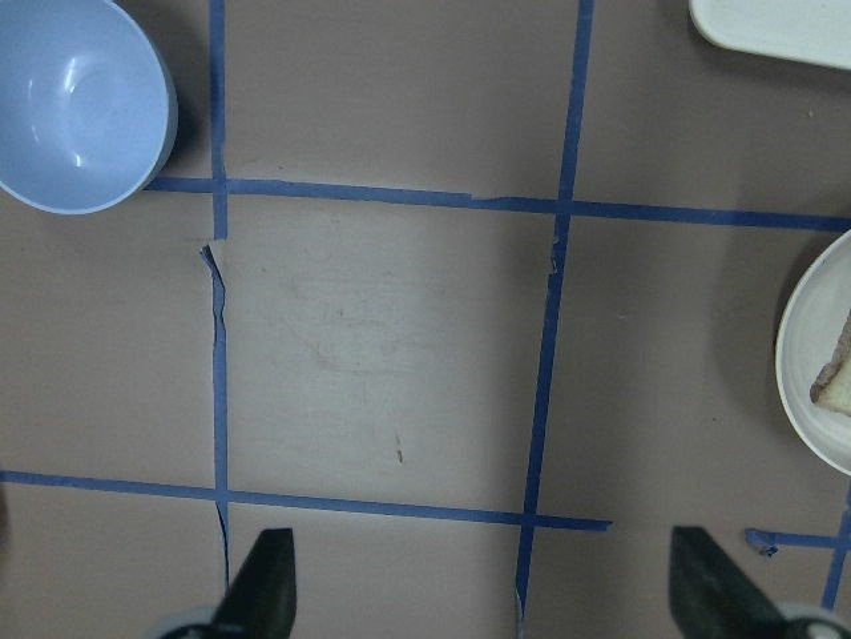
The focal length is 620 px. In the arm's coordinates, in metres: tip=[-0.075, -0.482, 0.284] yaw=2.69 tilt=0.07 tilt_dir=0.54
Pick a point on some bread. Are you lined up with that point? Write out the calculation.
Bread: pixel (829, 396)
Going straight down, the gripper lands at: (463, 332)
Offset right in the picture ≈ 0.251 m
Offset up in the picture ≈ -0.045 m
Picture right, in the arm's axes = (cos(yaw), sin(yaw)) = (cos(2.69), sin(2.69)) = (-0.900, 0.436)
Picture up, in the arm's axes = (-sin(yaw), cos(yaw)) = (-0.436, -0.900)
Move = offset right * picture right + offset up * picture up = 0.251 * (-0.900, 0.436) + (-0.045) * (-0.436, -0.900) = (-0.206, 0.150) m
Target = tip + move = (-0.075, -0.482) + (-0.206, 0.150) = (-0.281, -0.332) m
Distance to move = sqrt((-0.206)^2 + 0.150^2) = 0.255 m
Lined up (within 0.02 m)? 0.255 >= 0.02, so no
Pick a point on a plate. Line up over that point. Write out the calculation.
Plate: pixel (819, 302)
Going straight down, the gripper lands at: (463, 332)
Offset right in the picture ≈ 0.246 m
Offset up in the picture ≈ 0.018 m
Picture right, in the arm's axes = (cos(yaw), sin(yaw)) = (cos(2.69), sin(2.69)) = (-0.900, 0.436)
Picture up, in the arm's axes = (-sin(yaw), cos(yaw)) = (-0.436, -0.900)
Move = offset right * picture right + offset up * picture up = 0.246 * (-0.900, 0.436) + 0.018 * (-0.436, -0.900) = (-0.229, 0.091) m
Target = tip + move = (-0.075, -0.482) + (-0.229, 0.091) = (-0.304, -0.391) m
Distance to move = sqrt((-0.229)^2 + 0.091^2) = 0.246 m
Already lined up (within 0.02 m)? 0.246 >= 0.02, so no
